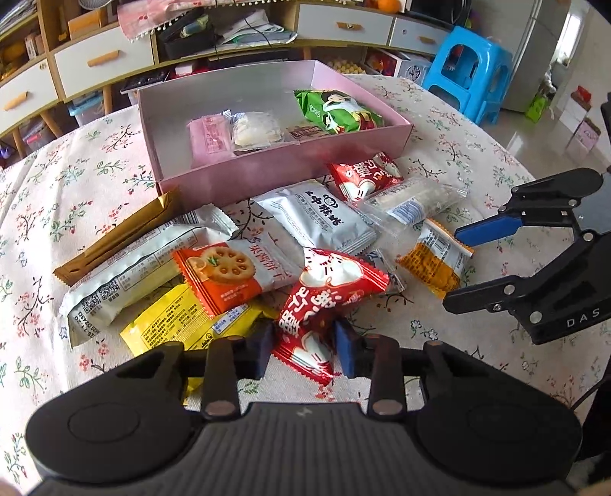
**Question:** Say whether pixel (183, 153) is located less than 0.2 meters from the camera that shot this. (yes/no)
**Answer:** no

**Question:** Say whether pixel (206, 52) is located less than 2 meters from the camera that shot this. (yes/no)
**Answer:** yes

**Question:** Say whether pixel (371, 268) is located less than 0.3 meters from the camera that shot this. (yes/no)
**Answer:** yes

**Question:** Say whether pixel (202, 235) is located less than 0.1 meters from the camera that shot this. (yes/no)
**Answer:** no

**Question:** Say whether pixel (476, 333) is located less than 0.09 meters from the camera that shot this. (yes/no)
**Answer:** no

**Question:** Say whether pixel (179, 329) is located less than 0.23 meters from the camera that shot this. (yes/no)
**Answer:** yes

